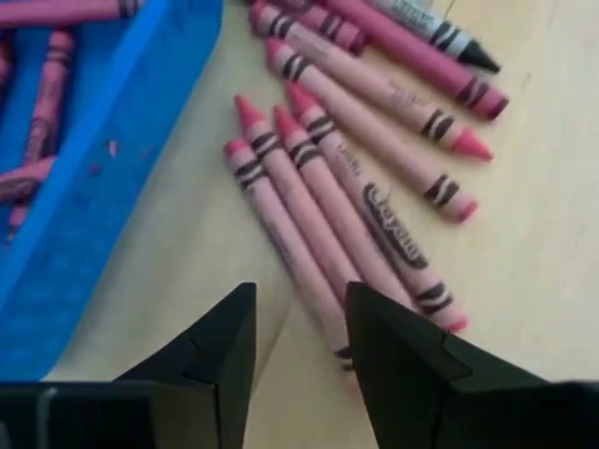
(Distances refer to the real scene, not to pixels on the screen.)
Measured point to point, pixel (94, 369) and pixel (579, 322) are 5.7 in apart.
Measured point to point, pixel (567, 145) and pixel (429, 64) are 2.0 in apart.
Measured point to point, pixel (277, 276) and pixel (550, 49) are 4.8 in apart.
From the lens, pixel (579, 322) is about 4.9 in away.
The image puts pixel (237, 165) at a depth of 4.9 in.
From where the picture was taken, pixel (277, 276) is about 4.8 in away.
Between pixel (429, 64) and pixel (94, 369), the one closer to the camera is pixel (94, 369).
